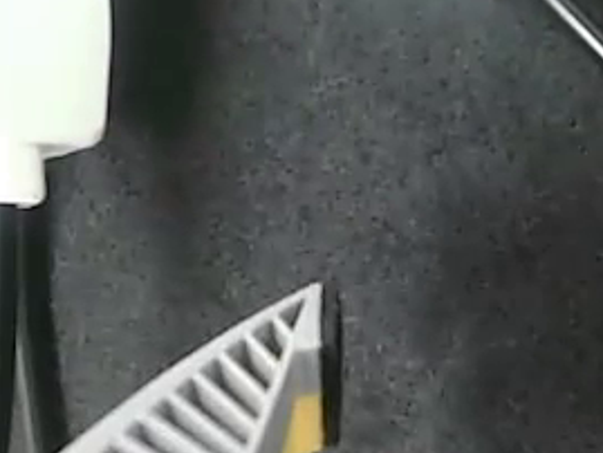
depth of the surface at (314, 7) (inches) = 6
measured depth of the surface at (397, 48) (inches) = 5
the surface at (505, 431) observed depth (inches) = 5
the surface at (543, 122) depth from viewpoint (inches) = 5
